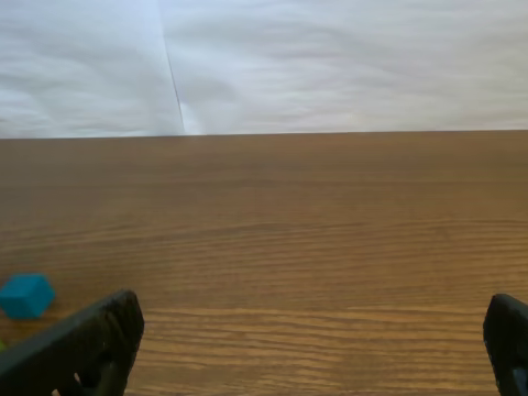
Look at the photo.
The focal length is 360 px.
how much distance between gripper fingers and the blue cube seen at [24, 296] approx. 0.316 m
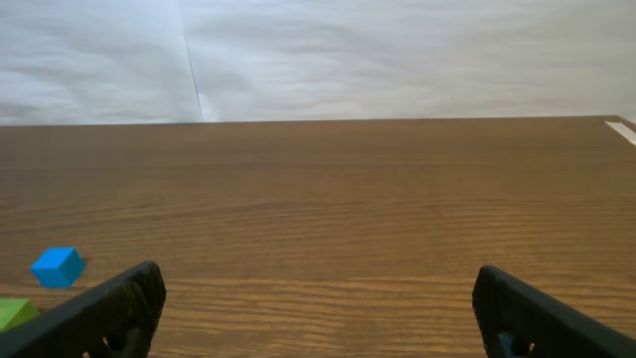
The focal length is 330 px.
how much distance between gripper fingers and the blue cube seen at [57, 268] approx. 0.317 m
